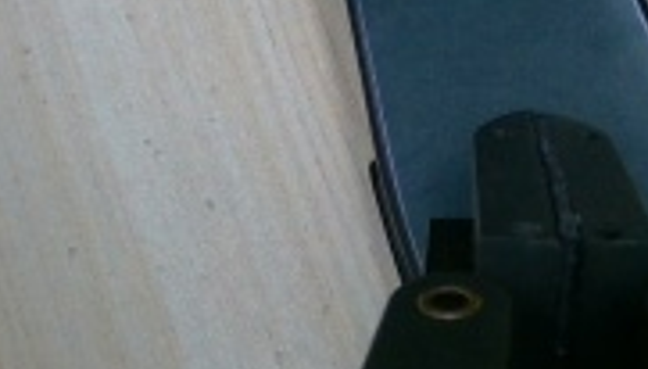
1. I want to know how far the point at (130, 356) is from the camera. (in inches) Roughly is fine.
5 inches
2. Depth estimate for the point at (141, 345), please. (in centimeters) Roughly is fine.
14 centimeters
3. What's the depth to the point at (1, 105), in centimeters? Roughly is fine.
14 centimeters
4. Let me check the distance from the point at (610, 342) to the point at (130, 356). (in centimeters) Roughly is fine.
9 centimeters
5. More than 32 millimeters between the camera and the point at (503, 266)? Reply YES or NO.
YES
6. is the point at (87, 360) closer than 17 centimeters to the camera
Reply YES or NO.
YES
